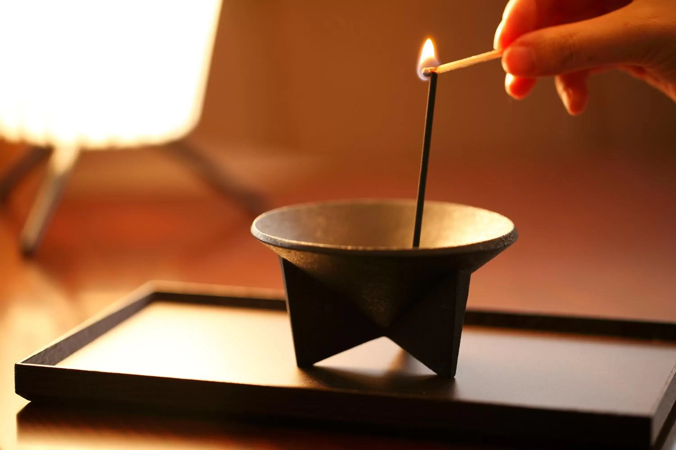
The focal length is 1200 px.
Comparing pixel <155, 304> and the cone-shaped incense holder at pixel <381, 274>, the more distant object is pixel <155, 304>.
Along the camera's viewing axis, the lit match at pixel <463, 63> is 43.4 centimetres out.
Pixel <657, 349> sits 48.8 centimetres from the camera.
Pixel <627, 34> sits 46.1 centimetres from the camera.
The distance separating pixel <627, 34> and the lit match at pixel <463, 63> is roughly 7.2 centimetres.
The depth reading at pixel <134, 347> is 49.0 centimetres.
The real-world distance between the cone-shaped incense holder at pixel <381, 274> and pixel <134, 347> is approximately 12.3 centimetres.
